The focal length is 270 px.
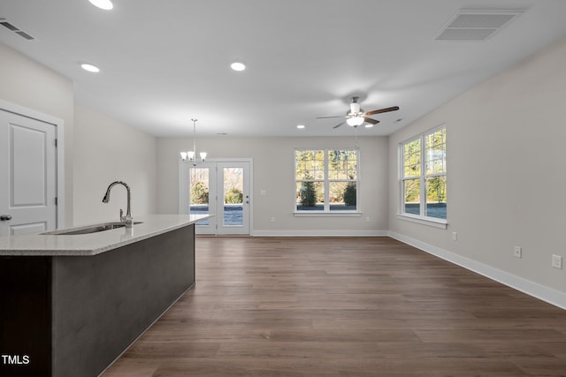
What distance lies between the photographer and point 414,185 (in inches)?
226

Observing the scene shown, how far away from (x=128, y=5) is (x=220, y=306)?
8.94 ft

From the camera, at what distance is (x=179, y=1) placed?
206 cm

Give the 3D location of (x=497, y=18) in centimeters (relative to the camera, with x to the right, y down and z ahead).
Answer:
(179, -143, 225)

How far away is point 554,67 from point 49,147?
5.56m

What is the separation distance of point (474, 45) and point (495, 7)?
0.59 m

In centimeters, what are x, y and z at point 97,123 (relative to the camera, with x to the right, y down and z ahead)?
(-330, -117, 479)

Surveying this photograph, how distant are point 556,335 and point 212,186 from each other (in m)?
6.43

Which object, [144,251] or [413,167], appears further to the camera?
[413,167]

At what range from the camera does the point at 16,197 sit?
279 cm

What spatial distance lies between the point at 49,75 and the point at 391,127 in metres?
5.90

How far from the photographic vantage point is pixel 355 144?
22.7ft

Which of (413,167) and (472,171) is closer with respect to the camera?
(472,171)

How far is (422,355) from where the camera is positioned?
1.87 m

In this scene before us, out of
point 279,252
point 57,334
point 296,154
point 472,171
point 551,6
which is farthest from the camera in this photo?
point 296,154

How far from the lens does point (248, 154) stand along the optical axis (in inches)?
274

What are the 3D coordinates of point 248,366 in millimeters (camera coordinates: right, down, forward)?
(-222, 1166, 1756)

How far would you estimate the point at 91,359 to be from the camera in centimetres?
159

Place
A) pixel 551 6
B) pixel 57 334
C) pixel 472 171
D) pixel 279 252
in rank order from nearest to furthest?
pixel 57 334
pixel 551 6
pixel 472 171
pixel 279 252

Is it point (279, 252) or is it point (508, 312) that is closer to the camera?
point (508, 312)

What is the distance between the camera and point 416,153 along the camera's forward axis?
5.64 metres

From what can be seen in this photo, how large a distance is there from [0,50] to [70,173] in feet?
4.74

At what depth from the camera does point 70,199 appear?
349 centimetres
